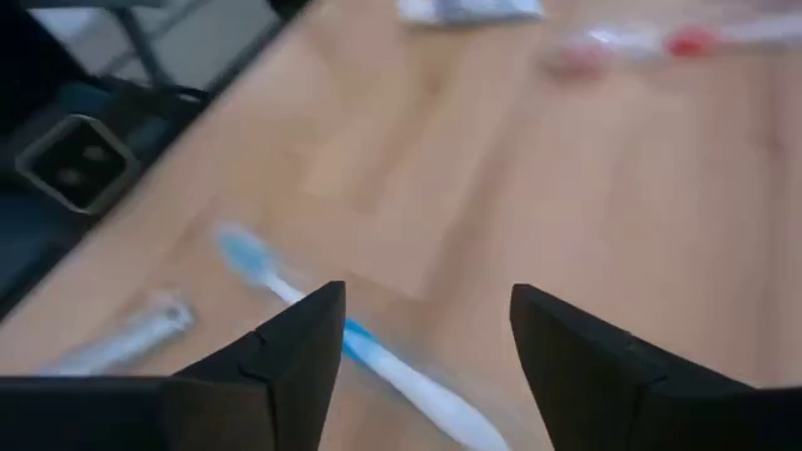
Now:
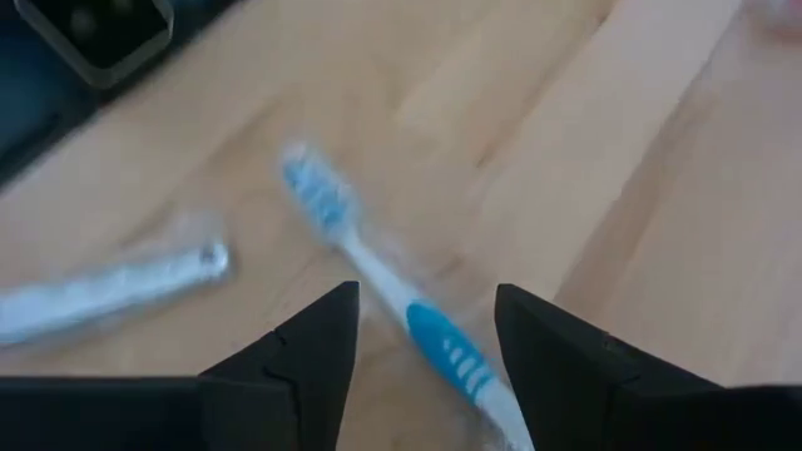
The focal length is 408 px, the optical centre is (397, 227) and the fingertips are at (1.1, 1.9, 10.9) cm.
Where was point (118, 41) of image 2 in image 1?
[95, 183]
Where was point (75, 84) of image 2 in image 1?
[69, 219]
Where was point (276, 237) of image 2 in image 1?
[222, 292]
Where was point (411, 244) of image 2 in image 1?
[317, 273]
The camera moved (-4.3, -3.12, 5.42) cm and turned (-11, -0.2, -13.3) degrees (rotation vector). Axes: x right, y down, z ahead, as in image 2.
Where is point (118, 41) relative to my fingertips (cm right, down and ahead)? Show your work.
In image 1: (95, 183)
Lens distortion: small, but there's too little parallax to triangulate reliably
Estimated depth ≈ 16.6 cm
Right of the camera ≈ -11.5 cm
Down from the camera ≈ -7.6 cm
From the fingertips = (right, down, depth) − fingertips = (-11.5, -7.6, 16.6) − (1.1, 1.9, 10.9) = (-12.6, -9.5, 5.7) cm
Would closing now pinch that exact spot? no
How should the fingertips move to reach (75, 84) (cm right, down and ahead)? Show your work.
In image 1: (69, 219)
Lens distortion: small
Corrected for the turn = (69, 219) rotated by (11, 0.2, 13.3) degrees = (78, 61)
Disparity in y = 61 − 84 = -23 px
Pixels from centre = 61 − 227 = -166 px
Depth = (focal length × move down − pixels from centre × move ahead) ÷ disparity = (408 × (-3.12) − (-166) × 5.42) ÷ (-23) = (-1272.96 − (-899.72)) ÷ (-23) = -373.24 ÷ (-23) = 16.2 cm
Right of the camera ≈ -13.0 cm
Down from the camera ≈ -5.7 cm
From the fingertips = (right, down, depth) − fingertips = (-13.0, -5.7, 16.2) − (1.1, 1.9, 10.9) = (-14.1, -7.6, 5.3) cm
Would closing now pinch that exact spot? no
